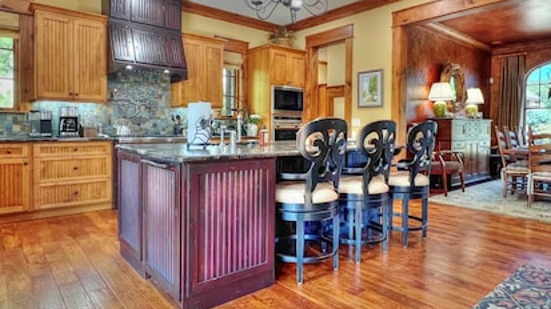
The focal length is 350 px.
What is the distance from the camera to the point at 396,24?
4.99m

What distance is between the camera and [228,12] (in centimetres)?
601

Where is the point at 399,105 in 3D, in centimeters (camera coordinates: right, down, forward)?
(185, -73, 507)

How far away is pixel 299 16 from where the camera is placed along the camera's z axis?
249 inches

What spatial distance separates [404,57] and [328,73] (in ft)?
9.77

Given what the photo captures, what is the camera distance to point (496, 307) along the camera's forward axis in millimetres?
2057

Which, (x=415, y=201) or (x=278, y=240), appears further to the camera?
(x=415, y=201)

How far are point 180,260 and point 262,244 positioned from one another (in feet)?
1.76

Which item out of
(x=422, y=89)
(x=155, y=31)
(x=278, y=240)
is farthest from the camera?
(x=422, y=89)

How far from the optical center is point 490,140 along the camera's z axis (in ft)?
23.1

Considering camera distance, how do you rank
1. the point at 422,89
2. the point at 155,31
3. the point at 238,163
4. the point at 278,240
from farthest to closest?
the point at 422,89, the point at 155,31, the point at 278,240, the point at 238,163

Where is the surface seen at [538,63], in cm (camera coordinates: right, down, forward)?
(558, -194, 707)

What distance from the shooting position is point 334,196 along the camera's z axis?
253 centimetres

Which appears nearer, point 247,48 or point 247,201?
point 247,201

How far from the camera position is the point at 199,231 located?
205 centimetres

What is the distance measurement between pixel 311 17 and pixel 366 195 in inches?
176

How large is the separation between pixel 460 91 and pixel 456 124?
1.45 meters

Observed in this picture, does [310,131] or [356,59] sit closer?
[310,131]

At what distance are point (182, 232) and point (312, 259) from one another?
1.00 m

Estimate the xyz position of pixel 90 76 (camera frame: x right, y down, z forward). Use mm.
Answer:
(-2351, -1006, 4556)

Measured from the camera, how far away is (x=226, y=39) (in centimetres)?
616

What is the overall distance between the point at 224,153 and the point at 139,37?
3.46 meters

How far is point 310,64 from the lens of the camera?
6562mm
